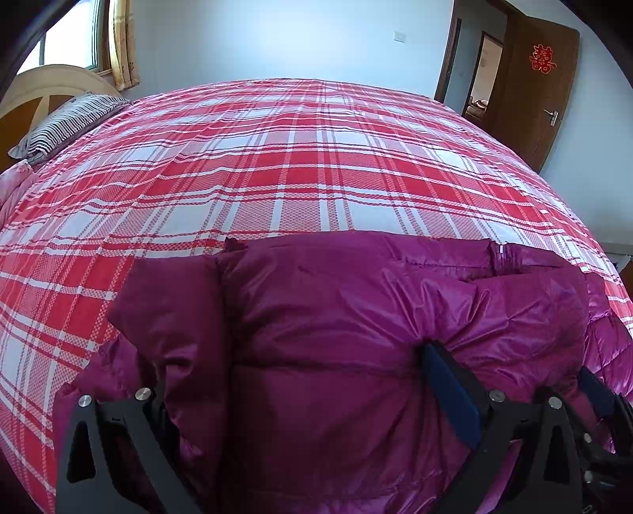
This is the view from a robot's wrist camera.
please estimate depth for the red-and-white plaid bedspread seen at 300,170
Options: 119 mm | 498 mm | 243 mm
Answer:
243 mm
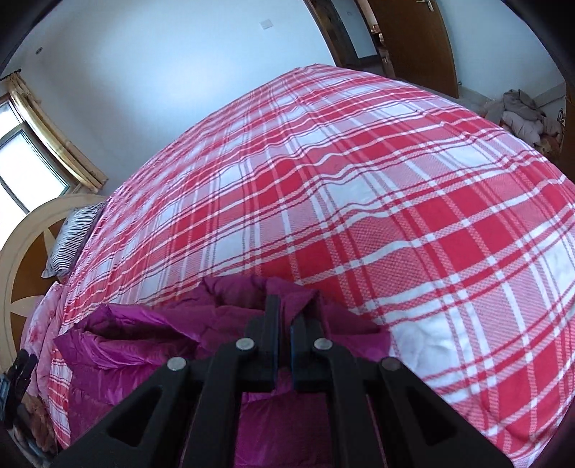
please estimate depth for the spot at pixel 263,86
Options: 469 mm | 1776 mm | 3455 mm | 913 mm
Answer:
913 mm
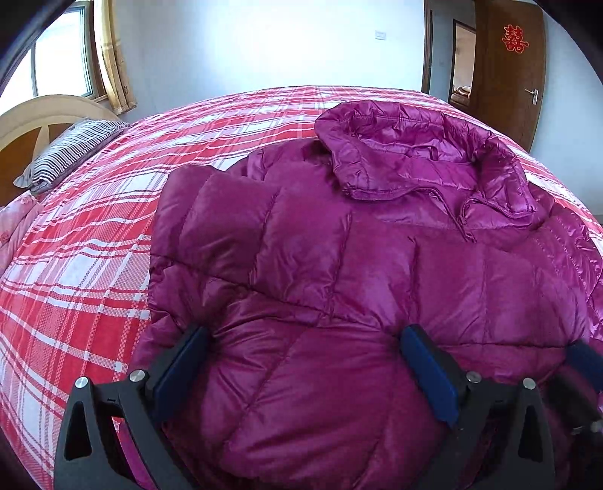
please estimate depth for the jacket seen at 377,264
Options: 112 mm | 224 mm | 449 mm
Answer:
112 mm
